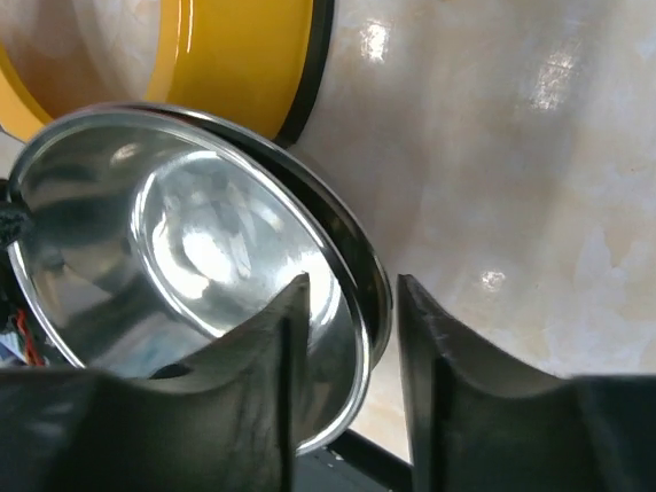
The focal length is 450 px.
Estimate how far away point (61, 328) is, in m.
0.177
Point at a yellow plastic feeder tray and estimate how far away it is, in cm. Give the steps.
Pixel: (246, 7)
Endpoints: (160, 32), (327, 45)
Span in the image = sqrt((327 - 160)**2 + (45 - 32)**2) = 168 px
Actual span ~ 6.0 cm
Depth = focal length * actual span / span in the image = 450 * 6.0 / 168 = 16.1 cm
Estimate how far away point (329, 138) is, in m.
0.187
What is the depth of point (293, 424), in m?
0.110
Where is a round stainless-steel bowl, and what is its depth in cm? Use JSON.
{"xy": [166, 236], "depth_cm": 18.4}
